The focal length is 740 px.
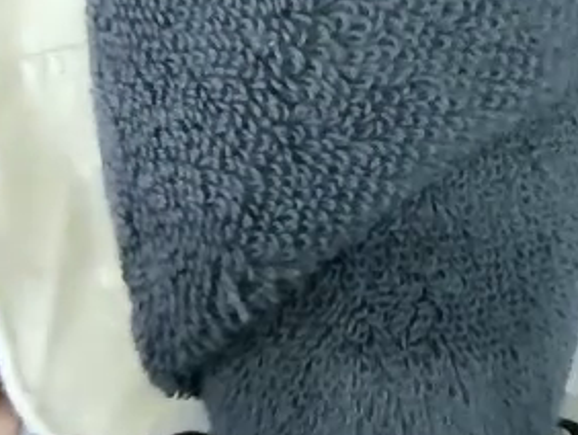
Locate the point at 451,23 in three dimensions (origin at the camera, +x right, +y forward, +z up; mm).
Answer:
(18, 80, 22)

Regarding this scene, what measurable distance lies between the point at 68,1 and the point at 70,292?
0.431 feet

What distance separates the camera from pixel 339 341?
0.094 m

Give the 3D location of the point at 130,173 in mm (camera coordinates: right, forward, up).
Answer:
(-21, 95, 5)

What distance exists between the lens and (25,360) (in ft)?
1.015

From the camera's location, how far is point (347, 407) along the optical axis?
95mm

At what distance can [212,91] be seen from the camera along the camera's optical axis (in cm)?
8.6

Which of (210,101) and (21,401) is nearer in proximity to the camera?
(210,101)

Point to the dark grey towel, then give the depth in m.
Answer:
(361, 161), 0.085 m

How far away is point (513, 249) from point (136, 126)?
50 mm

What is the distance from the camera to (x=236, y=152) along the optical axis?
88mm

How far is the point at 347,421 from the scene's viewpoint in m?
0.095

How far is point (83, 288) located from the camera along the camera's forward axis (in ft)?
1.128

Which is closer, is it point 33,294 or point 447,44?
point 447,44

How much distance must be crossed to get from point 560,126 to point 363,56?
0.028m

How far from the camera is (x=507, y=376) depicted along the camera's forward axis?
95 mm

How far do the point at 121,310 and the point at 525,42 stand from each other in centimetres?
31.5
